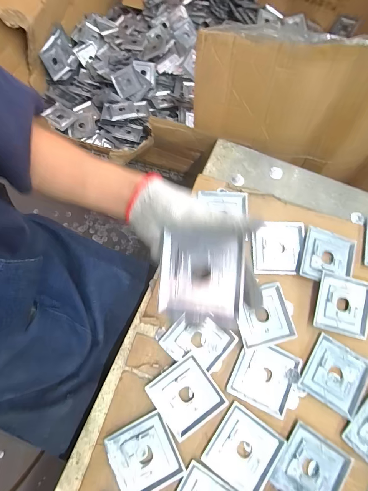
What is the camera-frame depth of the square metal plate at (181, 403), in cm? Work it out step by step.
Opposite edges: (166, 370), (204, 423)
Actual size across the view ≈ 9.9 cm
Apparent size = √((204 − 166)² + (423 − 370)²) = 65 px
Focal length ≈ 260 px
Depth = focal length × actual size ÷ apparent size = 260 × 9.9 ÷ 65 = 39.6 cm
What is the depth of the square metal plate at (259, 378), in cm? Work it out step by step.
Opposite edges: (233, 368), (299, 401)
Actual size across the view ≈ 11.2 cm
Apparent size = √((299 − 233)² + (401 − 368)²) = 74 px
Depth = focal length × actual size ÷ apparent size = 260 × 11.2 ÷ 74 = 39.4 cm
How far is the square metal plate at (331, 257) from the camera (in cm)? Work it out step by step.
Opposite edges: (325, 230), (316, 281)
Actual size across the view ≈ 8.9 cm
Apparent size = √((325 − 316)² + (281 − 230)²) = 52 px
Depth = focal length × actual size ÷ apparent size = 260 × 8.9 ÷ 52 = 44.5 cm
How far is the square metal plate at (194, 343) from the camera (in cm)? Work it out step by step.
Opposite edges: (164, 331), (220, 366)
Actual size across the view ≈ 10.5 cm
Apparent size = √((220 − 164)² + (366 − 331)²) = 66 px
Depth = focal length × actual size ÷ apparent size = 260 × 10.5 ÷ 66 = 41.4 cm
